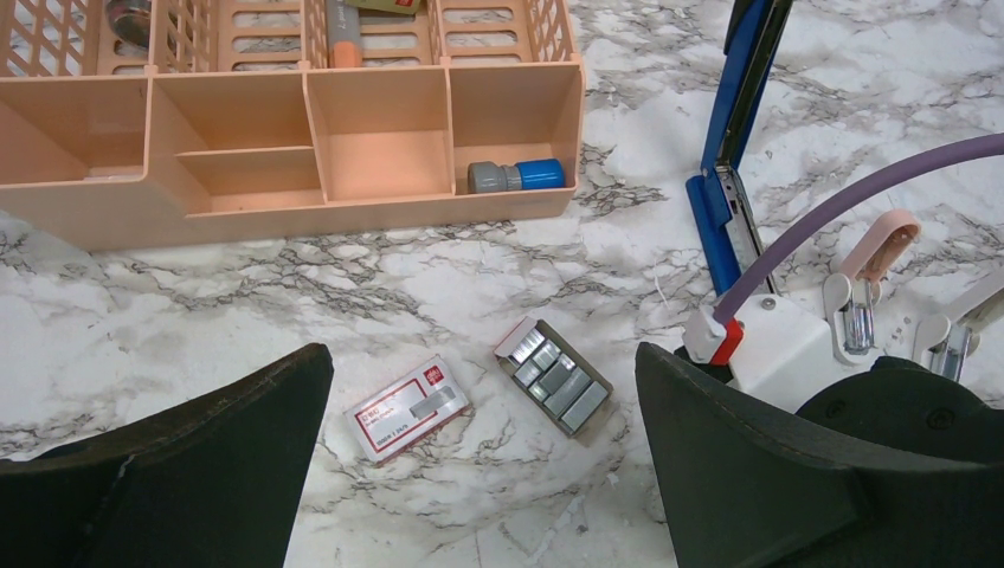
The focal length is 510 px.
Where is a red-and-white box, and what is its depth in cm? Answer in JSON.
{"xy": [416, 405], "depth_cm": 31.3}
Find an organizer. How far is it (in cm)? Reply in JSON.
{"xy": [197, 141], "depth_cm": 32.1}
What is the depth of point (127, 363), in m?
0.314
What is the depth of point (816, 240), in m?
0.401
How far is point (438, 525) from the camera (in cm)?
31.0
